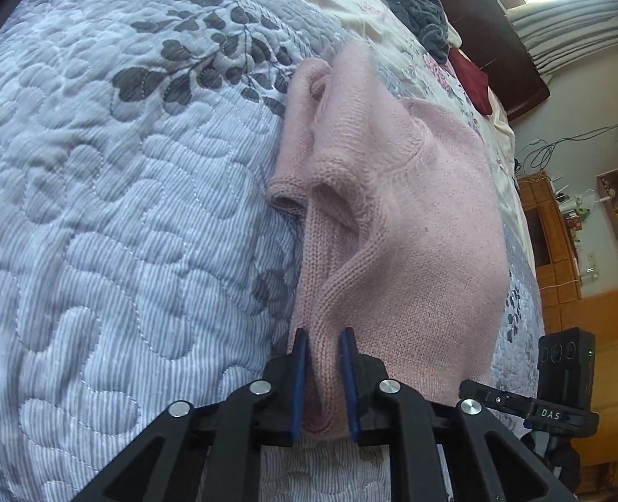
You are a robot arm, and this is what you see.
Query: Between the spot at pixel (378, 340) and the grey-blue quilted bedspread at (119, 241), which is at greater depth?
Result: The spot at pixel (378, 340)
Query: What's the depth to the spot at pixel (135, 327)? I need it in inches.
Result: Roughly 3.0 in
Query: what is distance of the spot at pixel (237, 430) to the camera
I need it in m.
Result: Roughly 0.055 m
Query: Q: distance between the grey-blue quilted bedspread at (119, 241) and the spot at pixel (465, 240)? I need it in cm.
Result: Roughly 18.5 cm
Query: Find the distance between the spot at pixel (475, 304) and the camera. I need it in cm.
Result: Roughly 14.1 cm
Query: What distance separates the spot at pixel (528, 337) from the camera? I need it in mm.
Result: Roughly 443 mm
